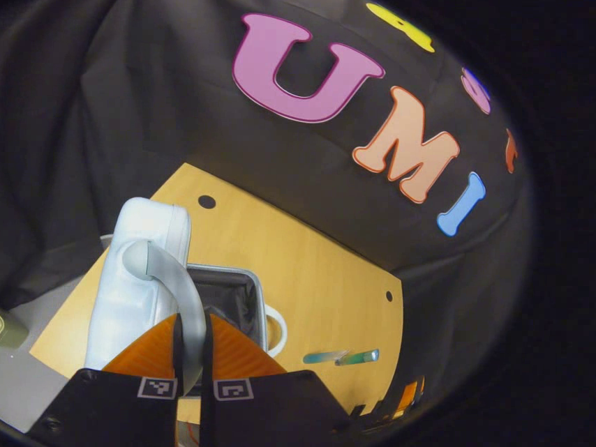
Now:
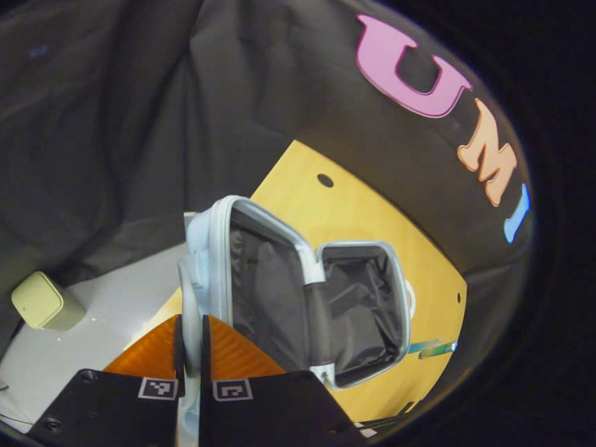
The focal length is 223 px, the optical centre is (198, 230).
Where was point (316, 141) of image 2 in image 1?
[204, 161]
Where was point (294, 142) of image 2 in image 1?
[184, 165]
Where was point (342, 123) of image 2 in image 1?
[224, 141]
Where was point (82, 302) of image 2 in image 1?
[23, 323]
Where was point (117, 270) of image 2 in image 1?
[48, 292]
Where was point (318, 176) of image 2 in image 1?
[200, 198]
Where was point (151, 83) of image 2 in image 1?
[46, 126]
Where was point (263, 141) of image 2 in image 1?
[156, 165]
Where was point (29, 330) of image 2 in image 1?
out of view
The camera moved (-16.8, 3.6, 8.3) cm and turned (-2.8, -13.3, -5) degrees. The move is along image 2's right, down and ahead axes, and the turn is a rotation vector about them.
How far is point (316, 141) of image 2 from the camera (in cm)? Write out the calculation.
In image 1: (204, 161)
Lens distortion: too large to triangulate
Depth ~ 57.0 cm
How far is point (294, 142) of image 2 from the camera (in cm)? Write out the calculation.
In image 1: (184, 165)
Lens distortion: too large to triangulate
Depth ~ 60.4 cm
